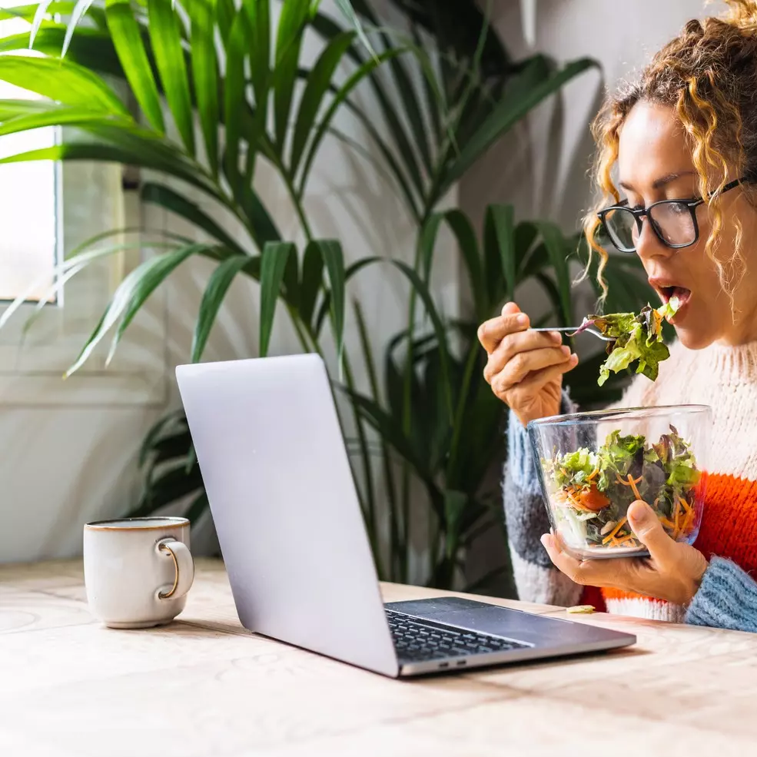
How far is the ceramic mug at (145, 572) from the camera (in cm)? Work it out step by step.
Edge pixels: (138, 517), (138, 627)
Physical span ≈ 10.5 cm
Span in pixels = 627 − 517 = 110 px
Focal length ≈ 990 px
Depth = focal length × physical span ÷ span in pixels = 990 × 10.5 ÷ 110 = 94.5 cm
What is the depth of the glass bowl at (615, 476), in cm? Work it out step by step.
Edge pixels: (528, 426), (711, 426)
Physical span ≈ 17.0 cm
Span in pixels = 711 − 528 = 183 px
Depth = focal length × physical span ÷ span in pixels = 990 × 17.0 ÷ 183 = 92.0 cm
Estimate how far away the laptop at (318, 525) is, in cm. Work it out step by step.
Edge pixels: (177, 367), (634, 640)
Physical span ≈ 42.1 cm
Span in pixels = √((634 − 177)² + (640 − 367)²) = 532 px
Depth = focal length × physical span ÷ span in pixels = 990 × 42.1 ÷ 532 = 78.3 cm
